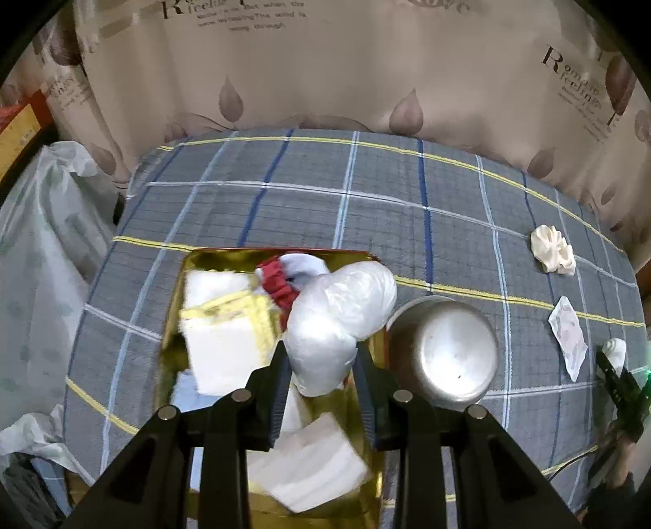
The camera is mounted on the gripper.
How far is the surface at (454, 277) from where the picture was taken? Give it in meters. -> Roughly 0.24 m.
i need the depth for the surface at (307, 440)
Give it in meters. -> I'd estimate 0.13 m.
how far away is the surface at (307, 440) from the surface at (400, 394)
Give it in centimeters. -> 9 cm
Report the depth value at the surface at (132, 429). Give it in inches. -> 7 in.
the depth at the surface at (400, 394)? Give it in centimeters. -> 8 cm.
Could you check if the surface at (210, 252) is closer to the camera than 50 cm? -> Yes
